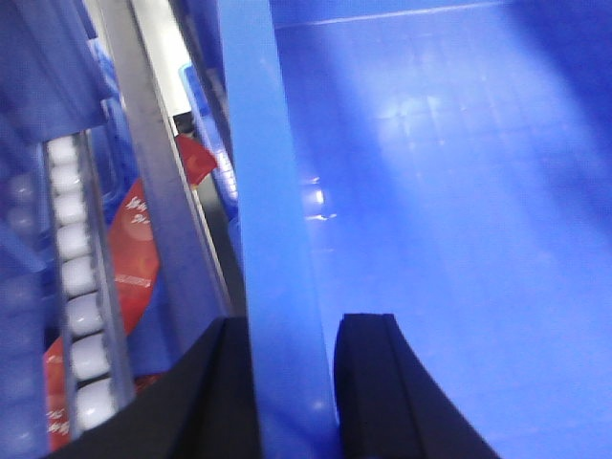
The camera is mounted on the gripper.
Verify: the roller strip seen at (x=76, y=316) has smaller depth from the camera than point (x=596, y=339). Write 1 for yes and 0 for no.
0
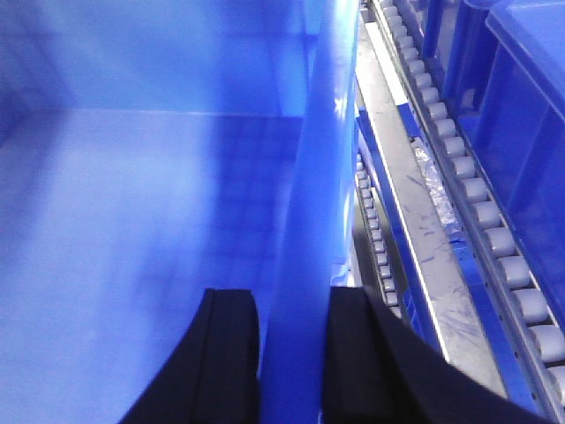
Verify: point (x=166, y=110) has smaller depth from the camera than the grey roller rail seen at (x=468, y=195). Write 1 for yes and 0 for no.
1
